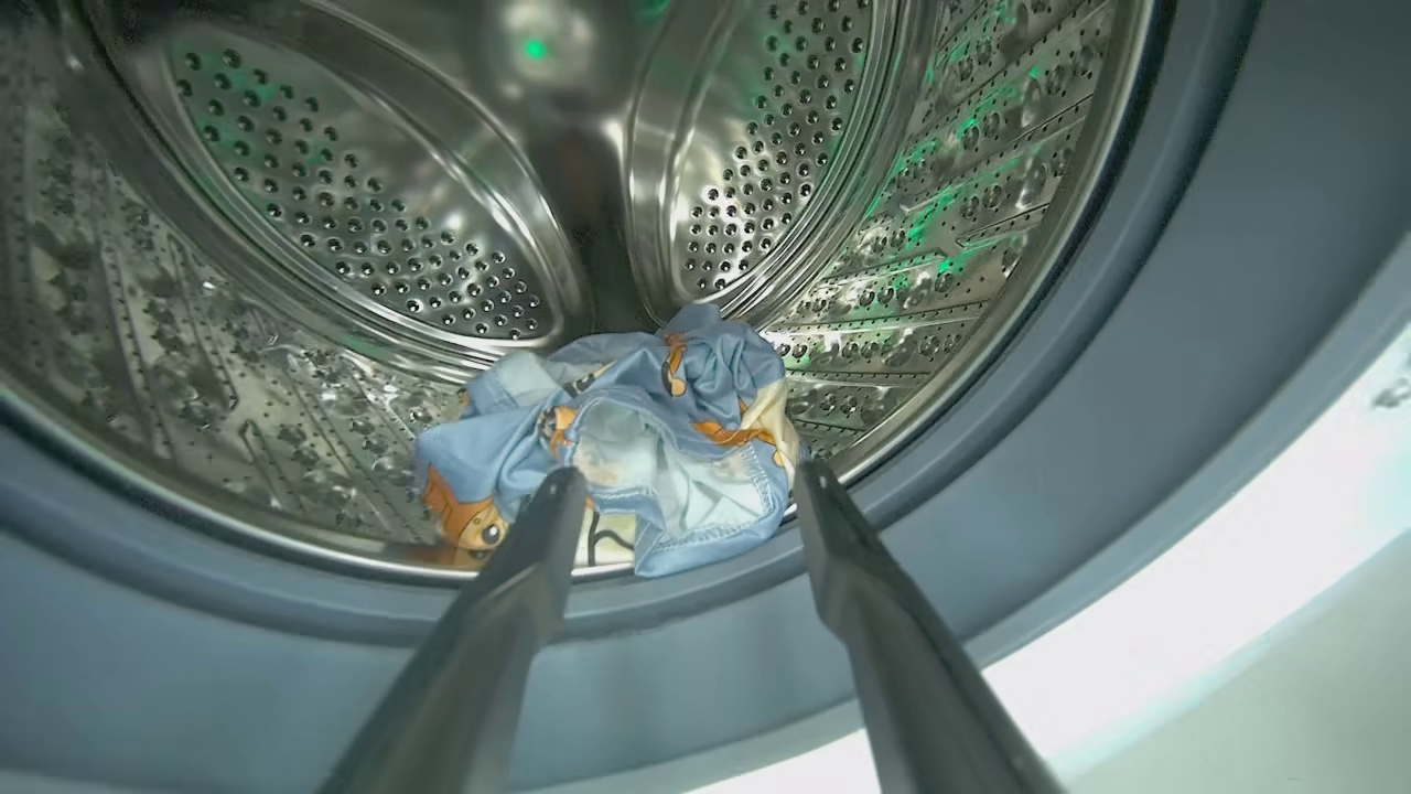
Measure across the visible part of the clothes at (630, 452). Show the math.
True span ≈ 14.6 cm
Opposite edges: (430, 507), (785, 411)
Span in pixels = √((785 - 430)² + (507 - 411)²) = 368 px
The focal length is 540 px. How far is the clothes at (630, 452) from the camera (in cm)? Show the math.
Depth = focal length × true span / span in pixels = 540 × 14.6 / 368 = 21.4 cm
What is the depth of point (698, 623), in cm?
18.6
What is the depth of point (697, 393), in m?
0.221
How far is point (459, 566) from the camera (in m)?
0.195
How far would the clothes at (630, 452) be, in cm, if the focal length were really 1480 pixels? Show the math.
Depth = focal length × true span / span in pixels = 1480 × 14.6 / 368 = 58.7 cm
